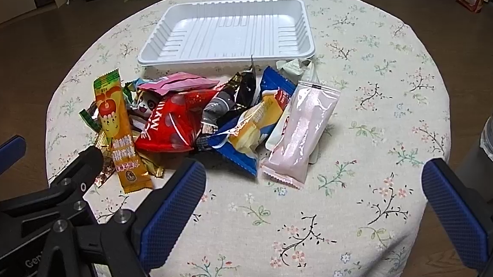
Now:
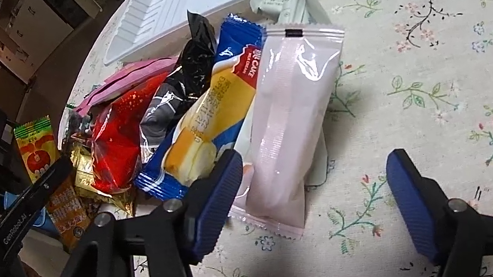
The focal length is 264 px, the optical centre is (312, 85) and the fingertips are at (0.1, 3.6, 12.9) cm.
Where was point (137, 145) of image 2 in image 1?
[199, 122]
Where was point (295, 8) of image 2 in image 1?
[312, 75]
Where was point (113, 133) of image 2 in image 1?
[182, 112]
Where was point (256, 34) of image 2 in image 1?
[282, 81]
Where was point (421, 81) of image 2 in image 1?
[366, 125]
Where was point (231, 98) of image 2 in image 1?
[271, 111]
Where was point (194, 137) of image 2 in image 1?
[252, 125]
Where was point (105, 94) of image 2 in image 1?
[174, 85]
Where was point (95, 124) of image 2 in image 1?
[161, 103]
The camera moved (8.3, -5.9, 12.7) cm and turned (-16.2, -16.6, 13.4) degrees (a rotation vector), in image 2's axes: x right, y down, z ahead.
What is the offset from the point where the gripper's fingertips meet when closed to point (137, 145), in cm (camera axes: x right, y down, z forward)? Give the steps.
In image 1: (199, 122)
Lens distortion: too large to triangulate
Estimated depth ≈ 14.8 cm
Right of the camera ≈ -12.0 cm
Down from the camera ≈ 4.1 cm
Offset = (right, down, depth) − fingertips = (-12.0, 4.1, 14.8) − (0.1, 3.6, 12.9) = (-12.1, 0.5, 1.9) cm
Is that point where the fingertips would close? no
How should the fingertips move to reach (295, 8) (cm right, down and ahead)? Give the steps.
In image 1: (312, 75)
Lens distortion: small
Without the rotation = (312, 75) rotated by (16.2, 16.6, -13.4) degrees = (381, -14)
Parallax in x = 381 − 295 = 86 px
Pixels from centre = 381 − 312 = 69 px
Depth = (focal length × move right − pixels from centre × move ahead) ÷ parallax = (264 × 8.3 − 69 × 12.7) ÷ 86 = (2191.2 − 876.3) ÷ 86 = 1314.9 ÷ 86 = 15.3 cm
Right of the camera ≈ -1.0 cm
Down from the camera ≈ -4.6 cm
Offset = (right, down, depth) − fingertips = (-1.0, -4.6, 15.3) − (0.1, 3.6, 12.9) = (-1.1, -8.2, 2.4) cm
Is that point where the fingertips would close? no
